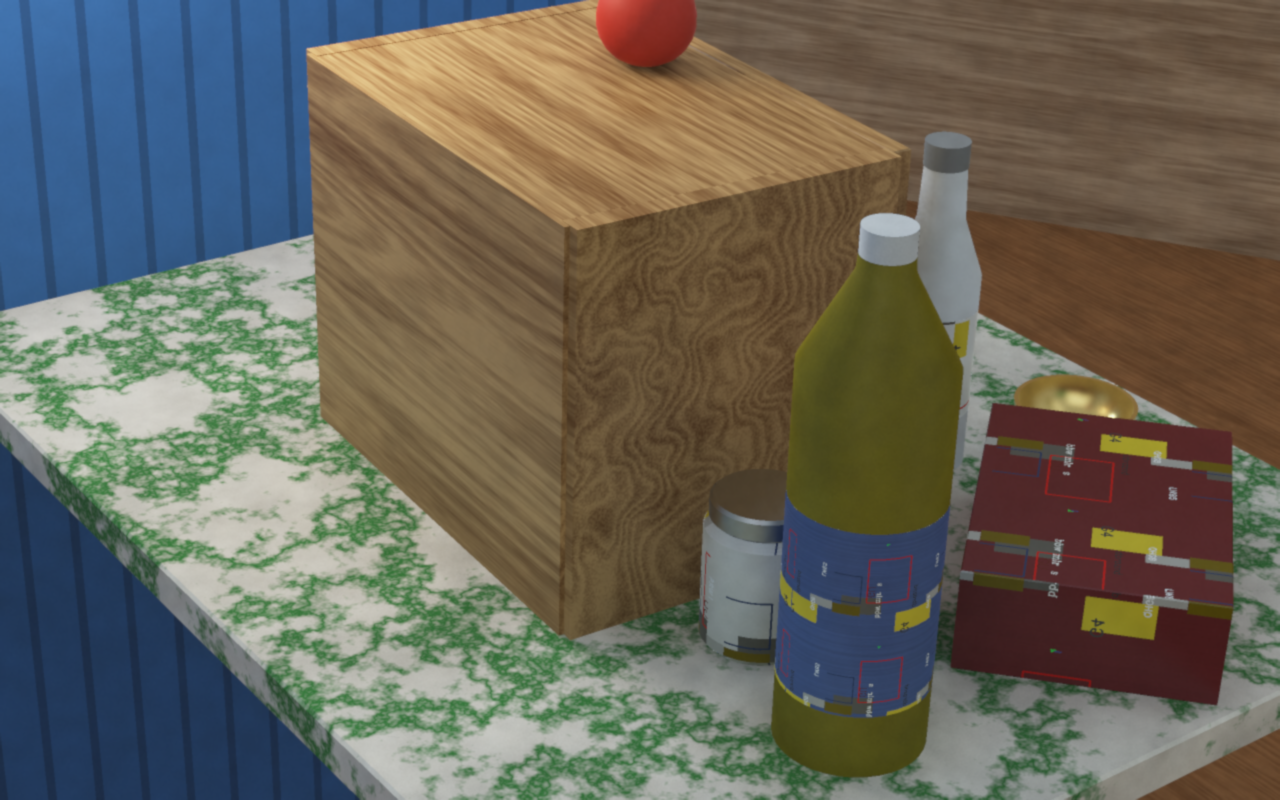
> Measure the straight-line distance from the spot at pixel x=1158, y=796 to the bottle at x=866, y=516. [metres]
1.45
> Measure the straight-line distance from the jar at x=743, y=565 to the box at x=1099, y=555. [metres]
0.21
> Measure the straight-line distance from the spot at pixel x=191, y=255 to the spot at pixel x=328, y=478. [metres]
0.37
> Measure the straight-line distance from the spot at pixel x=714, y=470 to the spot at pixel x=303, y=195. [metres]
0.62
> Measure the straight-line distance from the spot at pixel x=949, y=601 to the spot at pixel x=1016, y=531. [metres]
0.08
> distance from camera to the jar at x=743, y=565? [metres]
1.37
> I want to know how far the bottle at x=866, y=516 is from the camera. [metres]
1.23
